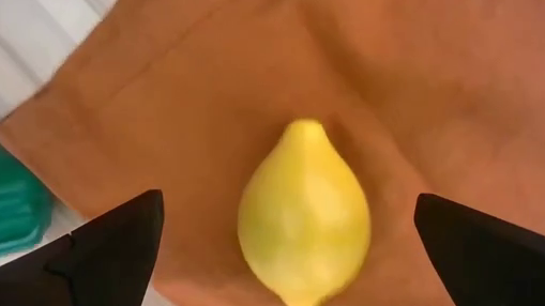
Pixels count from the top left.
### the spot at (177, 286) further from lens than the spot at (339, 167)
yes

### Report the depth value at the spot at (77, 122).
0.132 m

### the spot at (64, 139) further than 0.2 m from cam
no

### is the spot at (391, 286) further away than 0.3 m from cam
no

### Quick check: how far is the spot at (339, 167) from the spot at (217, 200)?
0.051 m

